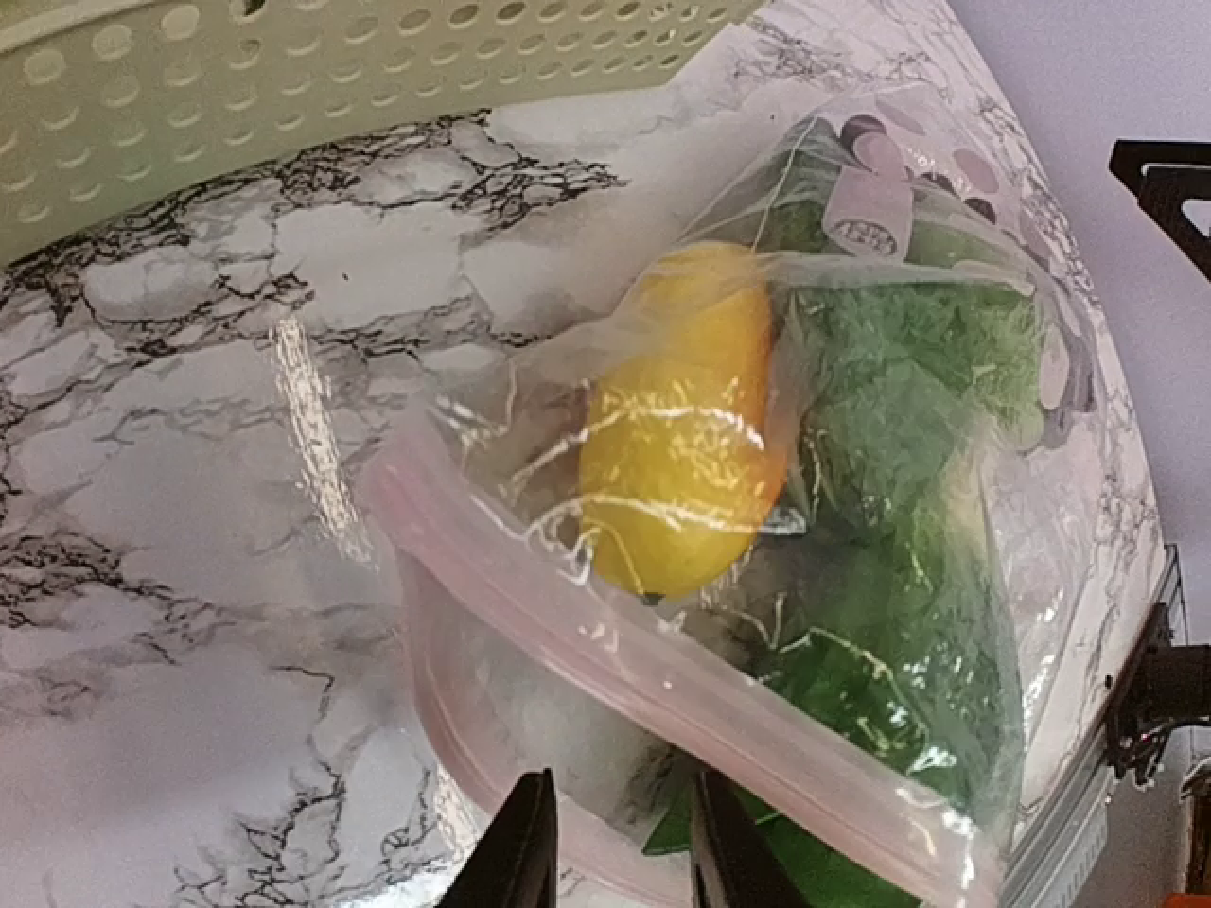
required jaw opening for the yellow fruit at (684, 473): 44 mm
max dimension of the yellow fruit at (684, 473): 89 mm
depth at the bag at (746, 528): 156 mm
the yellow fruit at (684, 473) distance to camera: 150 mm
